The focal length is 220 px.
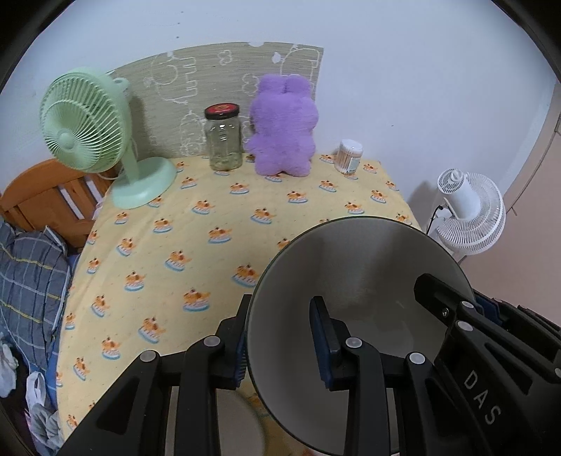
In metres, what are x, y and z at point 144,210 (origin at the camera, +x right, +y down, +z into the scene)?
(-0.278, -0.070, 0.367)

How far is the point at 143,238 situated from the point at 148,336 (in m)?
0.178

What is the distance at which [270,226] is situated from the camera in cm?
36.4

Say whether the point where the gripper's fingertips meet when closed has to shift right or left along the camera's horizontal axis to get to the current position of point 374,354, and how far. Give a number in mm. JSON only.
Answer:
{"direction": "right", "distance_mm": 33}

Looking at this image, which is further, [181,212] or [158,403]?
[181,212]

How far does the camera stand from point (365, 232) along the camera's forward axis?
12.2 centimetres

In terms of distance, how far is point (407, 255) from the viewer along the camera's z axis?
0.391ft

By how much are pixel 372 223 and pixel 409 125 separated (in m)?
0.551

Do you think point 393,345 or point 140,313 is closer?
point 393,345

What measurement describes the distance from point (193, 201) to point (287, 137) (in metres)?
0.220

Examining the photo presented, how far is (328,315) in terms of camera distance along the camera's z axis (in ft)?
0.305

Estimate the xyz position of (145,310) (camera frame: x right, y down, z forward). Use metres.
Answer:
(-0.201, 0.096, 0.258)

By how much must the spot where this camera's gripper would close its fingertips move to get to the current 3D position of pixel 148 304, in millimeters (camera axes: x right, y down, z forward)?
(-198, 53, 134)

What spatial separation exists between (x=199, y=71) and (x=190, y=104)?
8.5 centimetres

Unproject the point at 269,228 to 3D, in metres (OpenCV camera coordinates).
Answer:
(-0.022, -0.028, 0.362)

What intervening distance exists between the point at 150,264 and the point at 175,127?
33.8cm

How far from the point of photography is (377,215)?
16.00 inches

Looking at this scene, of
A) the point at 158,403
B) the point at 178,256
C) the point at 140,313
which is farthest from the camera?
the point at 178,256

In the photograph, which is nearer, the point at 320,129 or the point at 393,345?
the point at 393,345

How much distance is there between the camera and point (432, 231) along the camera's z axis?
1.957 feet

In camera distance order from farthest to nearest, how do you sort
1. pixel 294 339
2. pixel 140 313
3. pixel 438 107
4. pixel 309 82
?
1. pixel 438 107
2. pixel 309 82
3. pixel 140 313
4. pixel 294 339

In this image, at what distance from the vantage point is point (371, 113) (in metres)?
0.437

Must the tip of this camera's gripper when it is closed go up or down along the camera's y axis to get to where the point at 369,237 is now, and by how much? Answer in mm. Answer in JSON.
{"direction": "up", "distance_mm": 39}

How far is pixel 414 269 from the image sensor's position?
11.8 centimetres

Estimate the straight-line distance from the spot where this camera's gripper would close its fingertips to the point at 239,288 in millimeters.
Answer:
178

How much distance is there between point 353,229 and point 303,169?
0.346 m

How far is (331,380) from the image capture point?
63 millimetres
